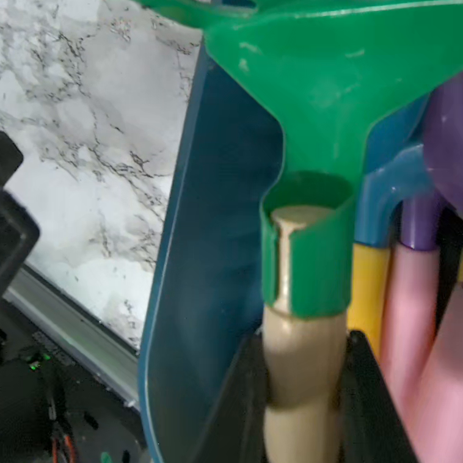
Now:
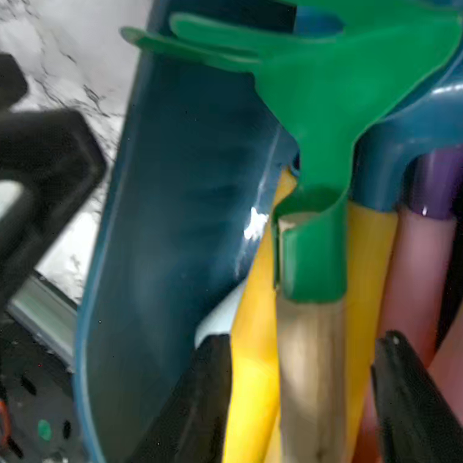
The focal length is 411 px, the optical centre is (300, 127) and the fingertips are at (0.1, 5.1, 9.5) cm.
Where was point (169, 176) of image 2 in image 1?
[207, 221]
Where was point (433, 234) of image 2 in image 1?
[420, 265]
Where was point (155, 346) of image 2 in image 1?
[201, 378]
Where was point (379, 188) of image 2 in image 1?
[372, 228]
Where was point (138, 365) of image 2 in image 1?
[188, 395]
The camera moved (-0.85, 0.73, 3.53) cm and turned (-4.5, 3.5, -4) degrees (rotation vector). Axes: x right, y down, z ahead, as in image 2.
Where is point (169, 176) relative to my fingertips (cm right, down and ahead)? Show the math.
In image 1: (207, 221)
Lens distortion: small, but non-square pixels can throw off triangulation
Depth by eye ≈ 13.1 cm
Right of the camera = (x - centre x) × depth / focal length = (169 - 300) × 13.1 / 411 = -4.2 cm
Down from the camera = (y - centre y) × depth / focal length = (176 - 127) × 13.1 / 411 = 1.6 cm
Offset = (right, down, depth) - fingertips = (-4.2, 1.6, 13.1) - (0.1, 5.1, 9.5) = (-4.3, -3.5, 3.6) cm
Between the fingers? no
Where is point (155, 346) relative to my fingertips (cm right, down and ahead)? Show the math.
In image 1: (201, 378)
Lens distortion: small, but non-square pixels can throw off triangulation
Depth by eye ≈ 14.7 cm
Right of the camera ≈ -5.2 cm
Down from the camera ≈ 7.3 cm
Offset = (right, down, depth) - fingertips = (-5.2, 7.3, 14.7) - (0.1, 5.1, 9.5) = (-5.3, 2.2, 5.2) cm
Between the fingers? no
